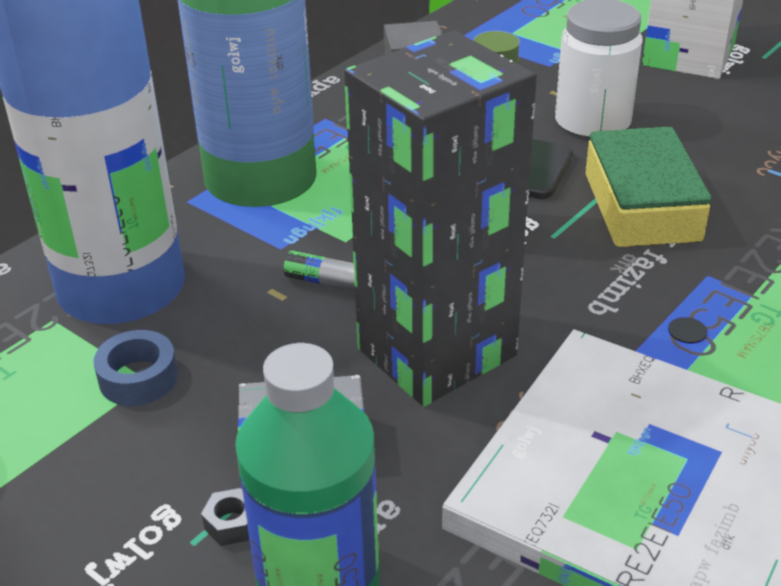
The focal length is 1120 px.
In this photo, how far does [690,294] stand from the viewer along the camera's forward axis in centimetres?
75.0

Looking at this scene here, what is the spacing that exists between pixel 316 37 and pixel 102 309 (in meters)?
2.199

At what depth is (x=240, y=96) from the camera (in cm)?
78.2

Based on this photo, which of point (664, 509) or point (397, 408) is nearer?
point (664, 509)

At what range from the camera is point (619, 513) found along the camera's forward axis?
581mm

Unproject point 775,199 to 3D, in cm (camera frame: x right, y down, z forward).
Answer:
(28.9, -7.0, 83.7)

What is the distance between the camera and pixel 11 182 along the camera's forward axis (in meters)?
2.325

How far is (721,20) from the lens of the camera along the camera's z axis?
95.2 cm

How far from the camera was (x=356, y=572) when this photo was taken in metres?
0.536

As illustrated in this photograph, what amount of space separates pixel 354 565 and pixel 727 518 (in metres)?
0.197

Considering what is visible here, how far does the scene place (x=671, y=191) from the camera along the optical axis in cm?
77.8

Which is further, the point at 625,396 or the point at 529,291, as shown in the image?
the point at 529,291

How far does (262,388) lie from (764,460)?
28.1 cm

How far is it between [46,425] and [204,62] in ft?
0.898

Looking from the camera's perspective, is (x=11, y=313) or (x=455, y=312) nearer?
(x=455, y=312)

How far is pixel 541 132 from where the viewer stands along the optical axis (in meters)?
0.919

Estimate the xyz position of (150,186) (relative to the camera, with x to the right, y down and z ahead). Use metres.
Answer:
(-0.150, -0.067, 0.697)
